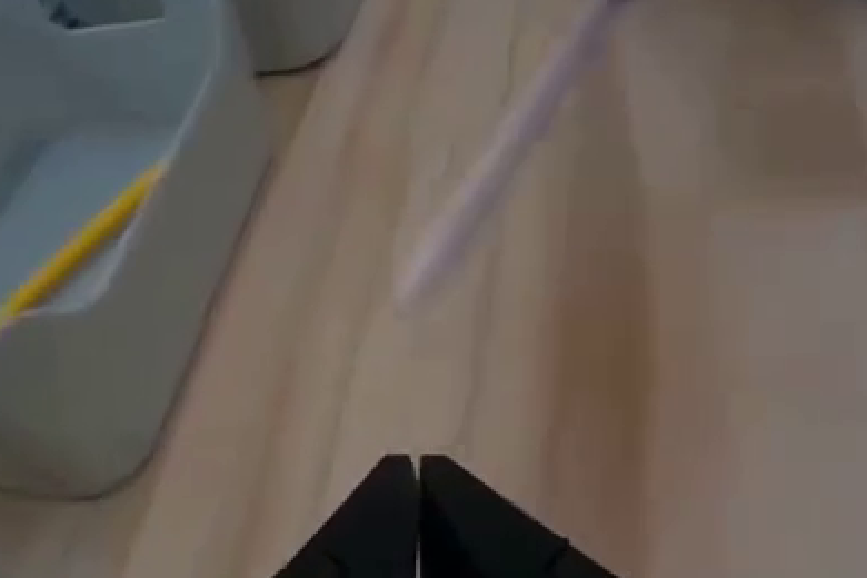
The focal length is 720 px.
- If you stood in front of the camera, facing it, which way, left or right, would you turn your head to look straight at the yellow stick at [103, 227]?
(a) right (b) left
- a
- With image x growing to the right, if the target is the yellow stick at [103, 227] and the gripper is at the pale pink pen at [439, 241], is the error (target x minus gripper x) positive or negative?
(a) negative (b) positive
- a
